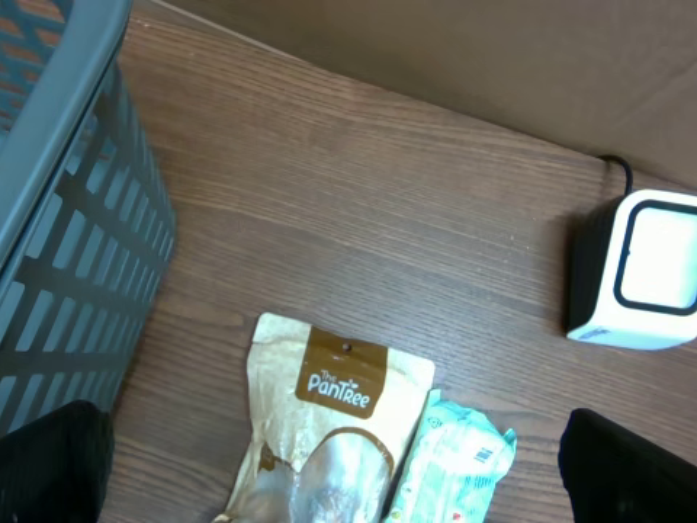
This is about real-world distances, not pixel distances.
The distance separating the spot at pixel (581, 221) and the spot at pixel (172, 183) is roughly 38.4 centimetres.
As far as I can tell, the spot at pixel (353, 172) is 44.3 centimetres from the camera.
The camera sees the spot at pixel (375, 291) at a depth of 42.0 centimetres.
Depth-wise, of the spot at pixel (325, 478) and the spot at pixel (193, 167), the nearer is the spot at pixel (325, 478).
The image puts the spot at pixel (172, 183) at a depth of 42.5 centimetres.
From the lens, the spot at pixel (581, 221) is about 45.3 centimetres away.
